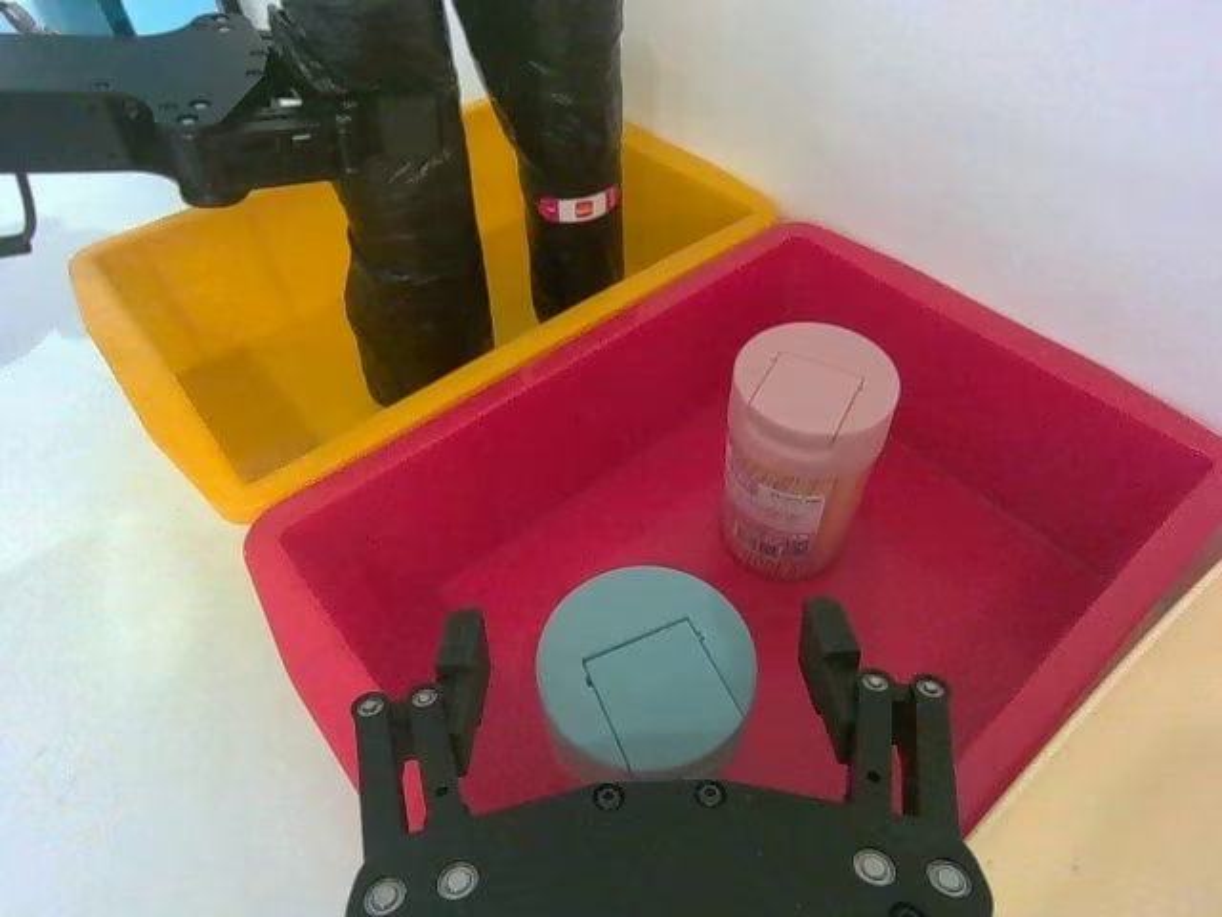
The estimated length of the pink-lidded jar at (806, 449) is 0.089 meters.
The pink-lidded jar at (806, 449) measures 0.045 meters across.
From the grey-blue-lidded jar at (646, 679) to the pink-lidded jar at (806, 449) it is 0.089 meters.
